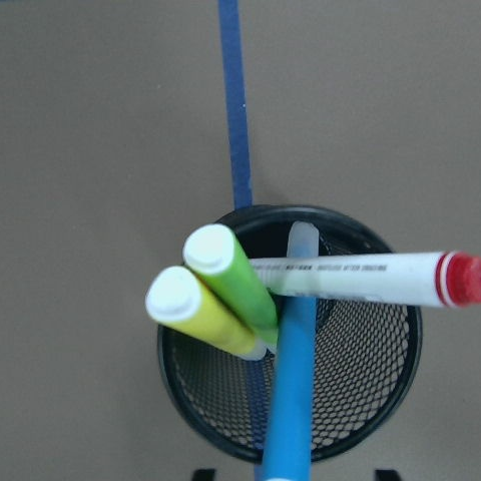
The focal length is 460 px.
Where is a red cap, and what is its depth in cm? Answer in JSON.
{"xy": [467, 273], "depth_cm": 12.1}
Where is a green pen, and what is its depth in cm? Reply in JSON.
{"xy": [212, 251], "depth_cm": 13.1}
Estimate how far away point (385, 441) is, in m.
0.27
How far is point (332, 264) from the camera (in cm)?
15.9
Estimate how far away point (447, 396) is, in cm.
26.8
